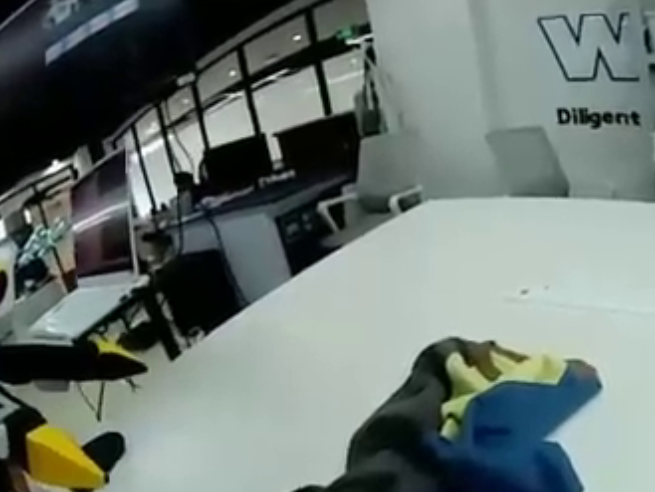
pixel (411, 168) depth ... 2.490 m
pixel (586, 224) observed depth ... 0.765 m
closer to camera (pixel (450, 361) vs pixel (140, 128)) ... pixel (450, 361)
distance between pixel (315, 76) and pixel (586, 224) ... 3.519 m
